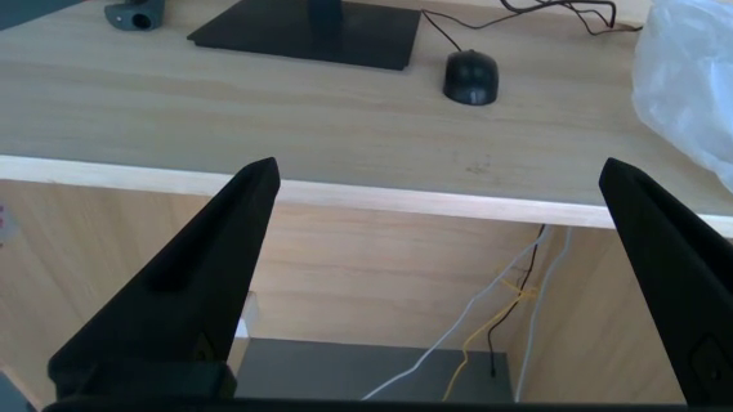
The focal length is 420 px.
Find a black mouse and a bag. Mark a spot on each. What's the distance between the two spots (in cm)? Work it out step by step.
Black mouse: at (470, 81), depth ~ 39.0 cm
Bag: at (728, 70), depth ~ 29.5 cm
Gap across the image ~ 17.0 cm
Depth gap = 39.0 - 29.5 = 9.5 cm
Distance = sqrt(gap across the image**2 + depth gap**2) = sqrt(17.0**2 + 9.5**2) = 19.5 cm
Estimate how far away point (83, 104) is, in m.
0.325
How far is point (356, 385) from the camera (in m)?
1.105
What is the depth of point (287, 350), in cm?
115.0
